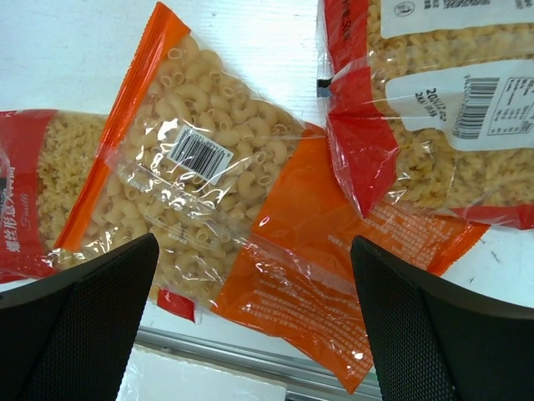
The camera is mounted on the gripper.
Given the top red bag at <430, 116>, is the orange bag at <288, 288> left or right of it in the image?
left
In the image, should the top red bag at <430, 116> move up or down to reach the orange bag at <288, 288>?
down
